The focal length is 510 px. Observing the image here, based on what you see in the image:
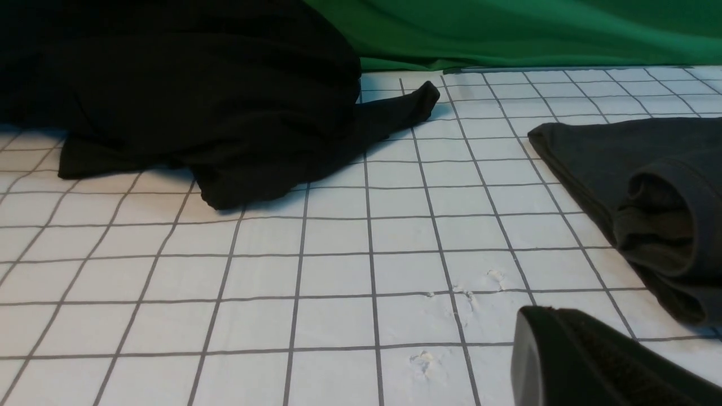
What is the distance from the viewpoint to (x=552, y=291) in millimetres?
314

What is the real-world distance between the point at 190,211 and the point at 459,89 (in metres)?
0.33

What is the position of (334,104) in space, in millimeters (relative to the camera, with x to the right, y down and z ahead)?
(-24, -92, 444)

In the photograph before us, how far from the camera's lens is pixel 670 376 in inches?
2.90

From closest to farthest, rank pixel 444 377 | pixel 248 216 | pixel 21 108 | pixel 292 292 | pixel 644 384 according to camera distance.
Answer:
1. pixel 644 384
2. pixel 444 377
3. pixel 292 292
4. pixel 248 216
5. pixel 21 108

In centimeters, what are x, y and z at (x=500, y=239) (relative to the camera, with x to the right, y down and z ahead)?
(9.6, 2.1, 35.6)

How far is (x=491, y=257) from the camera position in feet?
1.12

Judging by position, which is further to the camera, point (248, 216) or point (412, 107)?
point (412, 107)

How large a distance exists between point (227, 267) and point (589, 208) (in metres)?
0.26

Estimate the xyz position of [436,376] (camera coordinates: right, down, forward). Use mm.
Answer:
(38, 87, 265)

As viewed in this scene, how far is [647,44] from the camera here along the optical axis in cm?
60.8

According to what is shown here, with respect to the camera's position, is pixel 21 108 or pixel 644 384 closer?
pixel 644 384

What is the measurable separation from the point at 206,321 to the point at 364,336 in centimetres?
9.3

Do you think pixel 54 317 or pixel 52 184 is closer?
pixel 54 317

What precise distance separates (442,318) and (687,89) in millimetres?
447

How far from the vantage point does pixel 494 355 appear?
276 millimetres

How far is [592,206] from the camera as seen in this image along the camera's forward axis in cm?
37.7

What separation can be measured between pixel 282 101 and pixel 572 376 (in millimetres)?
348

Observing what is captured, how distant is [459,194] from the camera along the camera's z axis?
1.316ft

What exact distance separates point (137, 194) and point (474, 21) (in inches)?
16.12

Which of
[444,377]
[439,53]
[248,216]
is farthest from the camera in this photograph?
[439,53]

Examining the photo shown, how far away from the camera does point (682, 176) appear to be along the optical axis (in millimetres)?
306

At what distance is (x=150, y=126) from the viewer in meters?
0.39
